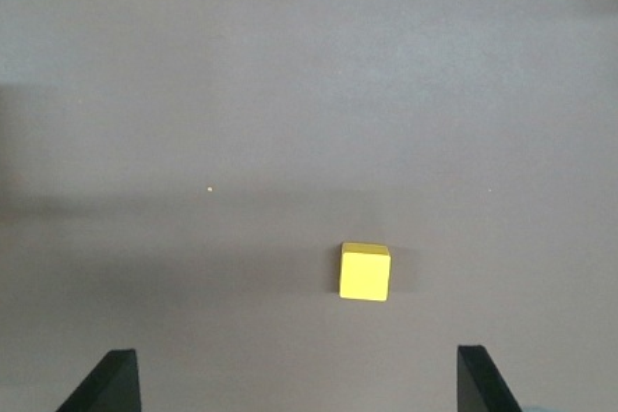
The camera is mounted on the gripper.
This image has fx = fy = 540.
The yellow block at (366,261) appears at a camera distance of 55.5 centimeters.
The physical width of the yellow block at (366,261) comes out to 4.7 centimeters.
